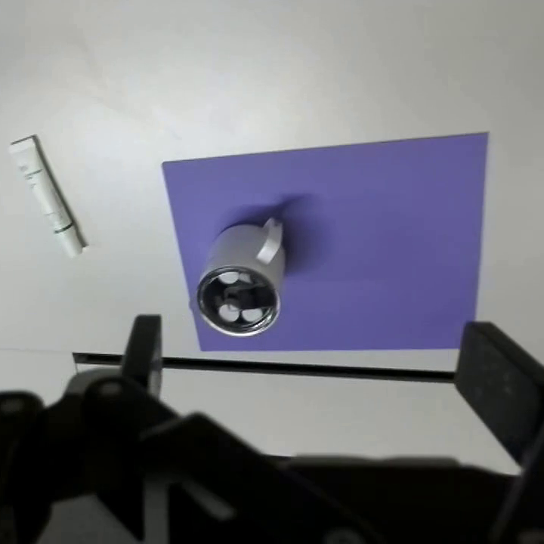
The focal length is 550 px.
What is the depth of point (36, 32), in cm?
54.9
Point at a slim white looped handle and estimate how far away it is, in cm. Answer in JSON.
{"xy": [275, 227], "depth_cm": 56.4}
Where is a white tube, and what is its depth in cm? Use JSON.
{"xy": [26, 153], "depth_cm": 61.2}
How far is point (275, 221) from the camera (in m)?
0.578
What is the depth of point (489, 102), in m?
0.511
